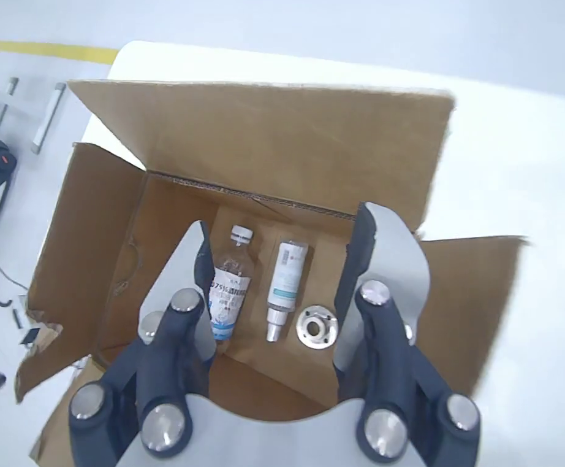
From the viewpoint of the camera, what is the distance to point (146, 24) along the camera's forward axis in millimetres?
1541

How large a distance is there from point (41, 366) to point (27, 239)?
1.91 meters

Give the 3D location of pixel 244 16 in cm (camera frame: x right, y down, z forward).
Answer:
(-18.4, -100.1, 130.8)

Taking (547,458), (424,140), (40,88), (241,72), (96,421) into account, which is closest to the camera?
(96,421)

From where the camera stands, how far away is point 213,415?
61 millimetres

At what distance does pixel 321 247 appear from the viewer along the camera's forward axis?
1.346ft

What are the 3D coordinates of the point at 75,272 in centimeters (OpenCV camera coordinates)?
(-19.9, 3.7, 27.5)

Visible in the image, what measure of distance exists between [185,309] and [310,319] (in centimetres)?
32.8

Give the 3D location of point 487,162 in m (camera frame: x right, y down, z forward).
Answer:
(0.247, -0.085, 0.346)

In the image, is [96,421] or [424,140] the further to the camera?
[424,140]

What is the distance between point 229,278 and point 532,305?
35.9 cm

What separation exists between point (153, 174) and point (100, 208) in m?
0.08

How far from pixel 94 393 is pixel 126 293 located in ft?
1.06

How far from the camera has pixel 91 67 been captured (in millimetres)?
1667

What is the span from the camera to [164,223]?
1.264 ft

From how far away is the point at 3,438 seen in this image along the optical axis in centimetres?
148.8

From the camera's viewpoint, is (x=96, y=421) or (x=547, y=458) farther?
(x=547, y=458)

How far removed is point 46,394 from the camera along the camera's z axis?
55.42 inches

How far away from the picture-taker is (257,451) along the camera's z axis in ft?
0.18

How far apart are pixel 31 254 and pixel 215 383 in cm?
187.4

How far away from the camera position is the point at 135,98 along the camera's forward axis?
8.61 inches

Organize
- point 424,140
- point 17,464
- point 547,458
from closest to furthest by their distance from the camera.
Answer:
point 424,140 → point 547,458 → point 17,464

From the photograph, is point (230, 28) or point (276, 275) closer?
point (276, 275)
